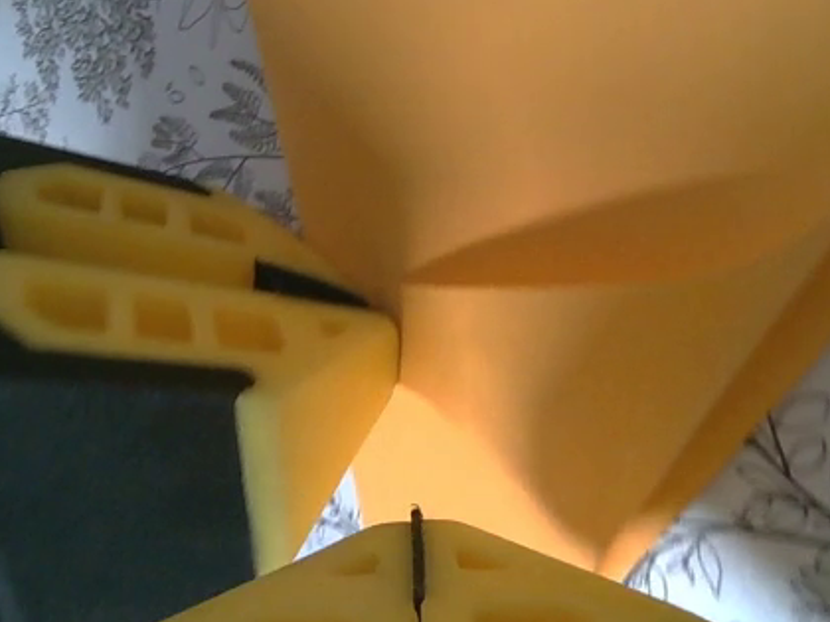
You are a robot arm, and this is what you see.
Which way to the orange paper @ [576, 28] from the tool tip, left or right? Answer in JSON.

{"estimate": "right"}

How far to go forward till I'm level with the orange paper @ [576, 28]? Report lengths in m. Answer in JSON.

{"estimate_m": 0.028}

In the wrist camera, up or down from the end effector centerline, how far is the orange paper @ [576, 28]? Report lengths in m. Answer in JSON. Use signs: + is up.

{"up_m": 0.058}

